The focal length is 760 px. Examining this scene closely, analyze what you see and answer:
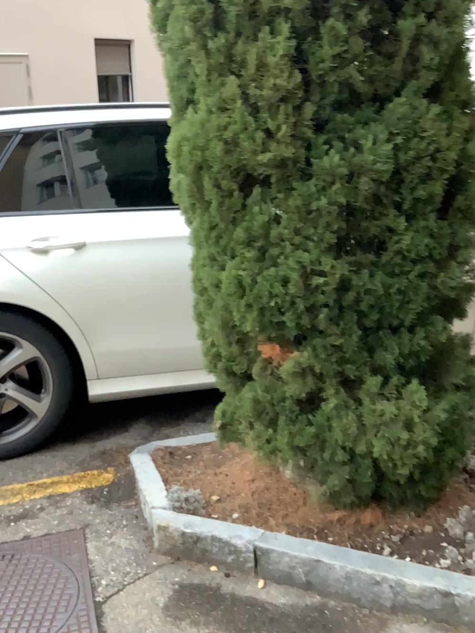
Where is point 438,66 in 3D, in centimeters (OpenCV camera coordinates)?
(55, -68, 205)

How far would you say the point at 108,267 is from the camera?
3183 mm

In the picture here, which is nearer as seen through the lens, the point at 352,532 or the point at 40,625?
the point at 40,625

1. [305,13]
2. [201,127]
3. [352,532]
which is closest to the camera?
[305,13]

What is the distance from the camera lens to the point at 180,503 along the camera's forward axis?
105 inches

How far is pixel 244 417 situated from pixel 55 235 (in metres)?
1.24

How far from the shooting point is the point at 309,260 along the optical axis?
6.87ft

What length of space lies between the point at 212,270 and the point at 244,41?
682 millimetres

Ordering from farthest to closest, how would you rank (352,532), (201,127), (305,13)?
1. (352,532)
2. (201,127)
3. (305,13)

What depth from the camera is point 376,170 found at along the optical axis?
2044 millimetres

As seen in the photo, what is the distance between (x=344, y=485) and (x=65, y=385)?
1382 mm

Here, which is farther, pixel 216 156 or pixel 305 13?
pixel 216 156

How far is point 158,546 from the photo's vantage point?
8.29ft

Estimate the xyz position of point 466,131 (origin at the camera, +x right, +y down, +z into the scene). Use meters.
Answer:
(0.67, -0.54, 2.19)

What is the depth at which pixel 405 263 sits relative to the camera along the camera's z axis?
219 cm

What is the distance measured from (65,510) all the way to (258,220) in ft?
4.57

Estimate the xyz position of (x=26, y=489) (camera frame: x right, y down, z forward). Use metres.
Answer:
(-0.81, 0.66, 2.99)

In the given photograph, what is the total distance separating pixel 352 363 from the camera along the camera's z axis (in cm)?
230

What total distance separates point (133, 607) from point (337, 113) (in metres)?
1.51

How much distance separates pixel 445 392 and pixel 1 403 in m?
1.85

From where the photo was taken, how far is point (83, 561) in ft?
8.19

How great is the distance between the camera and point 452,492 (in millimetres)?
2758
